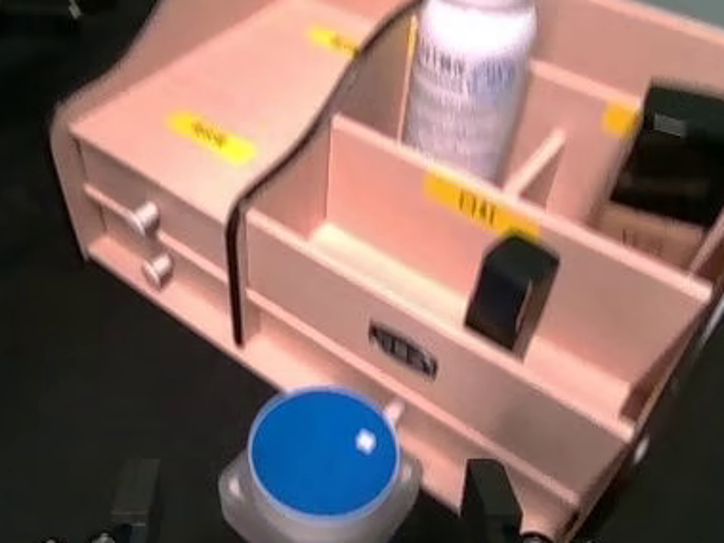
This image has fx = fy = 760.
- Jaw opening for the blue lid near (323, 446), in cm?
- 5.2 cm
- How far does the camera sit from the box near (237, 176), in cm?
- 32.8 cm
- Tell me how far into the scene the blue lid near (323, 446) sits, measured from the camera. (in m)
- 0.267 m
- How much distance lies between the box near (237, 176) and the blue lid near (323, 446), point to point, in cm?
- 12.3 cm
